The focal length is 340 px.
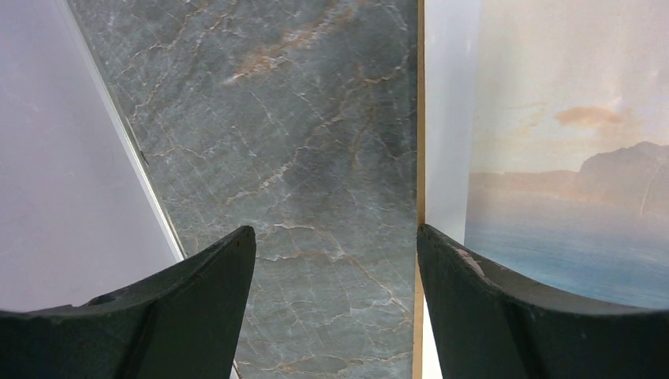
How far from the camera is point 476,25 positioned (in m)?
0.111

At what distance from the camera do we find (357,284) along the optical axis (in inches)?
7.22

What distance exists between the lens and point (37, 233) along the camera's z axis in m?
0.232

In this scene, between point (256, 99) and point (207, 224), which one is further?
point (207, 224)

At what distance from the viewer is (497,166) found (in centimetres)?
12.7

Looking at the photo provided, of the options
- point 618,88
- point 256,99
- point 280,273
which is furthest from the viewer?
point 280,273

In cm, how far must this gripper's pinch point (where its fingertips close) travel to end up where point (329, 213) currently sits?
2.3

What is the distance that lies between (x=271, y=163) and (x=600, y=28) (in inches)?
5.39

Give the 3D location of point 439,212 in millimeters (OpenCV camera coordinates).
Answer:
(42, 9, 144)

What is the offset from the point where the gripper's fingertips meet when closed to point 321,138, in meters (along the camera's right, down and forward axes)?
(-0.006, -0.042, 0.005)

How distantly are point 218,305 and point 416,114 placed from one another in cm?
9.7

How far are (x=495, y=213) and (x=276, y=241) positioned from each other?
11.6 centimetres

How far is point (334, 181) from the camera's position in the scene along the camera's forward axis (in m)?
0.161

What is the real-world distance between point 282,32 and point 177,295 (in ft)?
0.363

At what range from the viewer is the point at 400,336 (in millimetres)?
187

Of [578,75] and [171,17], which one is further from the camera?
[171,17]

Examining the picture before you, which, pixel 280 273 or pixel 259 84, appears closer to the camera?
pixel 259 84

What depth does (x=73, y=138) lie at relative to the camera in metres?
0.251

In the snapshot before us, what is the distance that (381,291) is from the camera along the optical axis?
0.179 m

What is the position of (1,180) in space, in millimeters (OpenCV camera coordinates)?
(-217, -7, 216)

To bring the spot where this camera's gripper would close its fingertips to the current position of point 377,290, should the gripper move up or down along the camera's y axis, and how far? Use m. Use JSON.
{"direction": "down", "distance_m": 0.034}

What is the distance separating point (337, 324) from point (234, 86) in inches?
5.71

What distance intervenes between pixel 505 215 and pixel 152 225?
285mm

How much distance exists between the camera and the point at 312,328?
21.6cm

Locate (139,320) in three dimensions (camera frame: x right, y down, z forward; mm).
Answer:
(-37, 24, 62)

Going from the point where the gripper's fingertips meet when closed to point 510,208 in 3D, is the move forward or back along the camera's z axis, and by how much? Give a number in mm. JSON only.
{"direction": "back", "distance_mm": 19}

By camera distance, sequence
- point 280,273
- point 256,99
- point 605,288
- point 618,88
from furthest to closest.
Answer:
point 280,273 → point 256,99 → point 605,288 → point 618,88
